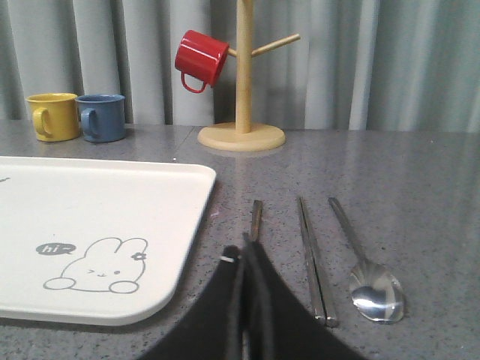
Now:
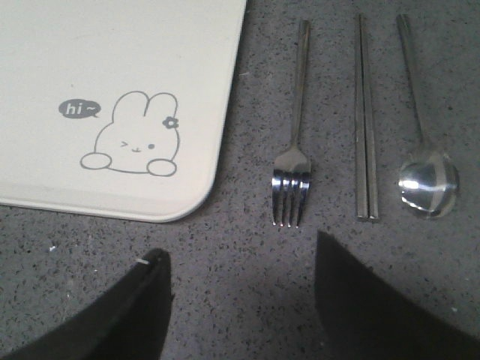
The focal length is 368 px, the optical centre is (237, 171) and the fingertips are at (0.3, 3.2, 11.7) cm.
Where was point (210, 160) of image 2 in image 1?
[172, 279]
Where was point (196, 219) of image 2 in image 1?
[152, 328]
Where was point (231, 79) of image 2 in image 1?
[196, 228]
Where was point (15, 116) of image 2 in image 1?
out of view
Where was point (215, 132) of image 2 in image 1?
[179, 260]
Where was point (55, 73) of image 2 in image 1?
[41, 227]
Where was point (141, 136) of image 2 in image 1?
[109, 265]
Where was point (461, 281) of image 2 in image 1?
out of view
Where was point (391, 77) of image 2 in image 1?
[330, 230]
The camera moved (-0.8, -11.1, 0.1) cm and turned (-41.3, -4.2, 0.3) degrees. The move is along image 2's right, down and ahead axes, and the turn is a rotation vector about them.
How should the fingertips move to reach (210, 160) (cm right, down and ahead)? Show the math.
Match in image 1: (172, 279)
Lens distortion: small
With the camera's turn undone = (172, 279) rotated by (41.3, 4.2, -0.3) degrees = (198, 0)
Parallax in y = 0 - 160 = -160 px
Pixels from centre = 0 - 171 = -171 px
Depth = (focal length * move down - pixels from centre * move ahead) / parallax = (368 * (-11.1) - (-171) * 0.1) / (-160) = (-4084.8 - (-17.1)) / (-160) = -4067.7 / (-160) = 25.4 cm
Right of the camera = (x - centre x) * depth / focal length = (210 - 237) * 25.4 / 368 = -1.9 cm
Down from the camera = (y - centre y) * depth / focal length = (160 - 171) * 25.4 / 368 = -0.8 cm
From the fingertips = (right, down, depth) - fingertips = (-1.9, -0.8, 25.4) - (0.3, 3.2, 11.7) = (-2.2, -4.0, 13.7) cm
Is that point where the fingertips would close? no
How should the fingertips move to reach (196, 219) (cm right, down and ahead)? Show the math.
Match in image 1: (152, 328)
Lens distortion: small
With the camera's turn undone = (152, 328) rotated by (41.3, 4.2, -0.3) degrees = (183, 50)
Parallax in y = 50 - 219 = -169 px
Pixels from centre = 50 - 171 = -121 px
Depth = (focal length * move down - pixels from centre * move ahead) / parallax = (368 * (-11.1) - (-121) * 0.1) / (-169) = (-4084.8 - (-12.1)) / (-169) = -4072.7 / (-169) = 24.1 cm
Right of the camera = (x - centre x) * depth / focal length = (196 - 237) * 24.1 / 368 = -2.7 cm
Down from the camera = (y - centre y) * depth / focal length = (219 - 171) * 24.1 / 368 = 3.1 cm
From the fingertips = (right, down, depth) - fingertips = (-2.7, 3.1, 24.1) - (0.3, 3.2, 11.7) = (-3.0, -0.1, 12.4) cm
Is that point where the fingertips would close? no
